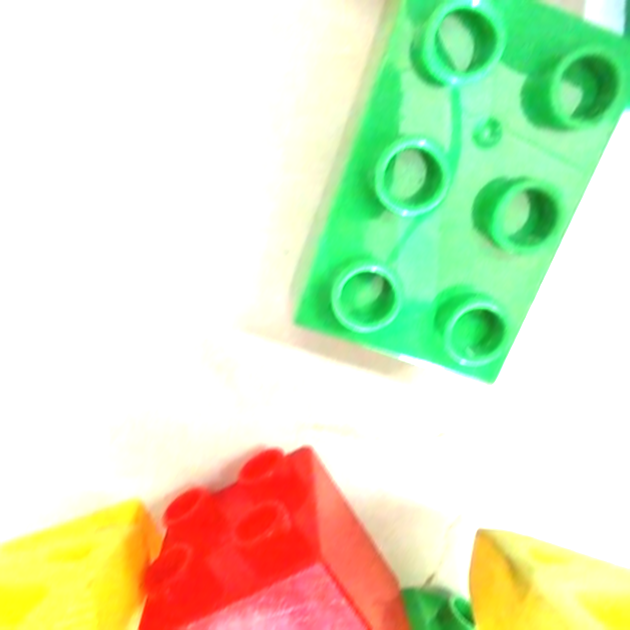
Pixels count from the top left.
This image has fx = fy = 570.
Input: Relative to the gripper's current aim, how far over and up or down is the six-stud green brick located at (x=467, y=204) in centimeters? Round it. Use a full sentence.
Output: Before approaching the six-stud green brick located at (x=467, y=204), the arm must first move 2 cm right and 6 cm up.
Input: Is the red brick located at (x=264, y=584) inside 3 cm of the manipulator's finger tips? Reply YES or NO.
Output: YES.
